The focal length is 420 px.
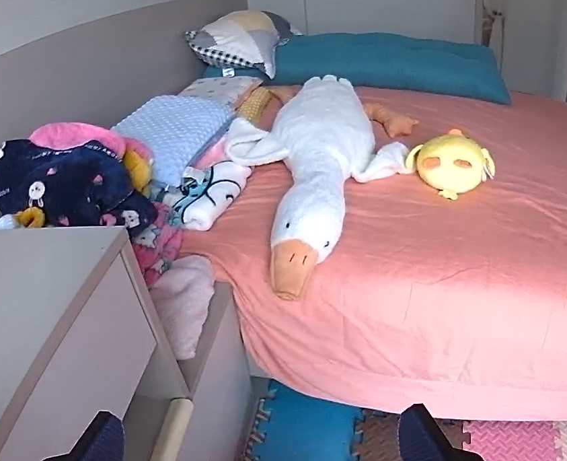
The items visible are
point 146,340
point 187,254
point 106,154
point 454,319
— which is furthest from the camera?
point 187,254

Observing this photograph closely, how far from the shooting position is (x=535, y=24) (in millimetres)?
3109

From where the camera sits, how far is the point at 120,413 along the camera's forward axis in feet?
1.337

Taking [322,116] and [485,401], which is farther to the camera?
[322,116]

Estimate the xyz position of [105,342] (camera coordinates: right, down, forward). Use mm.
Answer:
(-183, 111, 385)

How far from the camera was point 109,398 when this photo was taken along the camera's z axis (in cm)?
38.5

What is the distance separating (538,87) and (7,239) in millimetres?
4445

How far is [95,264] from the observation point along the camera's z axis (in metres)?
0.374

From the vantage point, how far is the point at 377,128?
1.296 m

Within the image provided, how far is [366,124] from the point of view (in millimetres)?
1092

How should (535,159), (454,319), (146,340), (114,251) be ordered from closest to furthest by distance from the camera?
(114,251) < (146,340) < (454,319) < (535,159)

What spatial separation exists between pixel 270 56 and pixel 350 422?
59.72 inches

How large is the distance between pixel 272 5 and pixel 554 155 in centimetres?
211.1

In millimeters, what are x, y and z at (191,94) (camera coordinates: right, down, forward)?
(-340, -529, 1497)

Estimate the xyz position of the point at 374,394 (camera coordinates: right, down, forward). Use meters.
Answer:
(0.223, 0.383, 0.910)

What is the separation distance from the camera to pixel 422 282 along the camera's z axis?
2.491ft

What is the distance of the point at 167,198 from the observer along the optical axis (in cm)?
87.9

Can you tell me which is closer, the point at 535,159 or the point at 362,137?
the point at 362,137

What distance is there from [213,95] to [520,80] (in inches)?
136.16

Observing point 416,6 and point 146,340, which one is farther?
point 416,6

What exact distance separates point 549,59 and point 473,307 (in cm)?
390.4

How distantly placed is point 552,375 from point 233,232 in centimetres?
80.1

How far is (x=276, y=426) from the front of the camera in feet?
3.245
